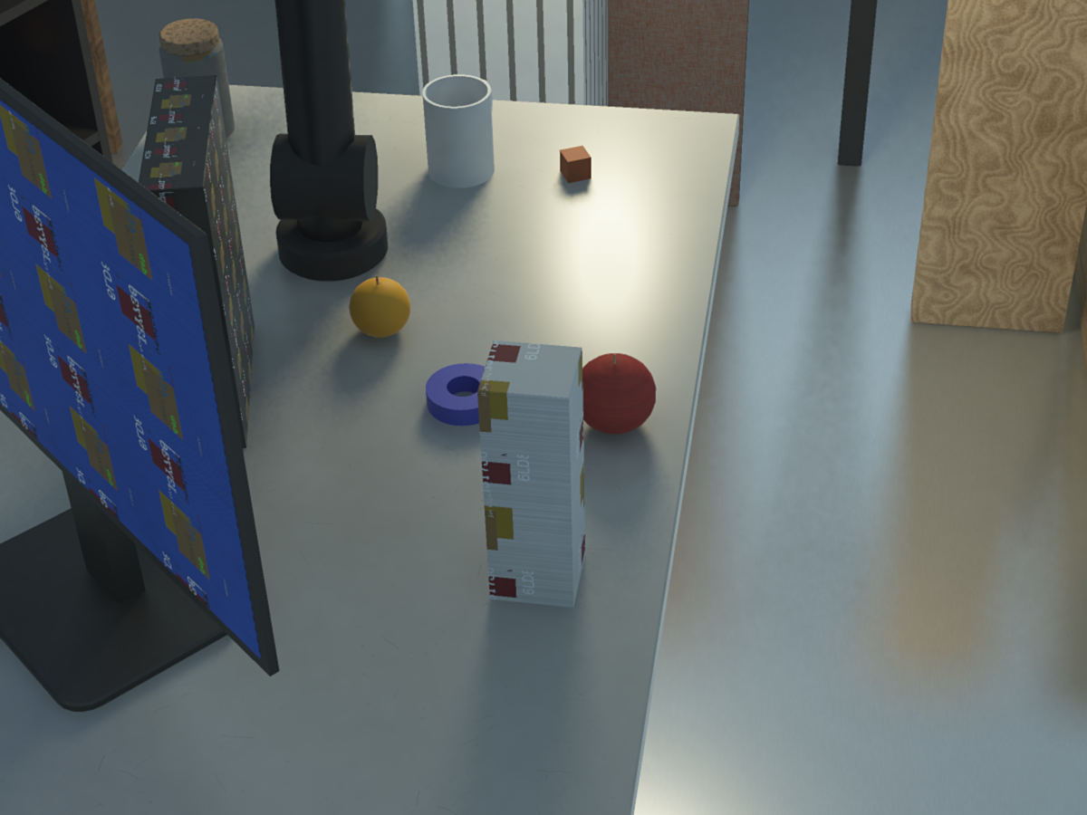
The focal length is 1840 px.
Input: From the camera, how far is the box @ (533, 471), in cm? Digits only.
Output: 144
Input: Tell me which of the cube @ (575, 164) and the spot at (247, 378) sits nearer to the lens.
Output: spot at (247, 378)
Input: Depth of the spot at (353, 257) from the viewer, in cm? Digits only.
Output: 189
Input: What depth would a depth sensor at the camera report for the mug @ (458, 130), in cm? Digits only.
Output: 200
